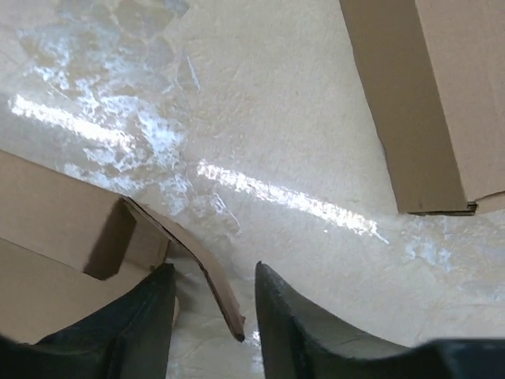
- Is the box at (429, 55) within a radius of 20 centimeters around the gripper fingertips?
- yes
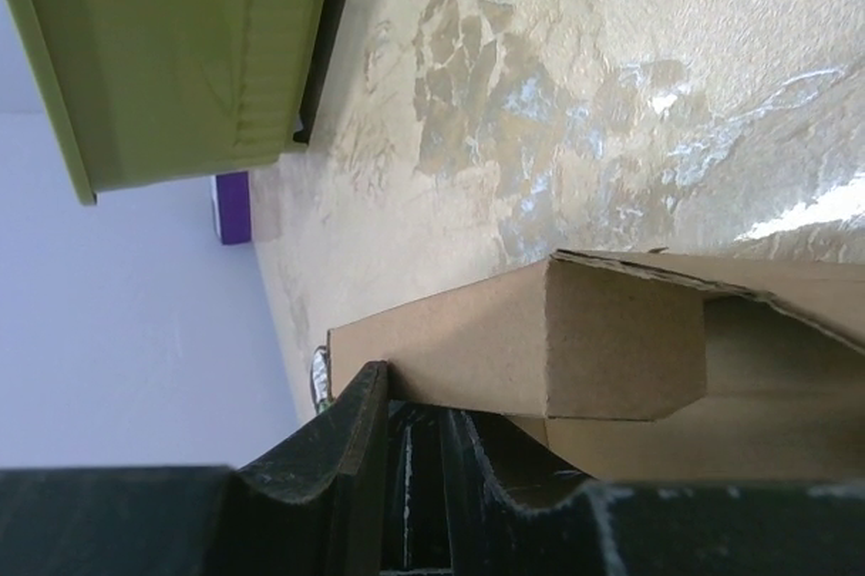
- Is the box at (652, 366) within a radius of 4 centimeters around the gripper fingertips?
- no
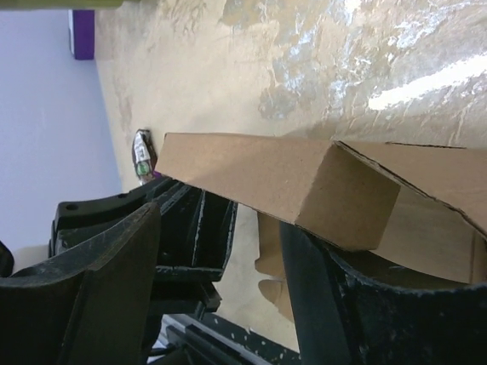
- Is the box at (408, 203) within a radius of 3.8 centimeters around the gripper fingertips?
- no
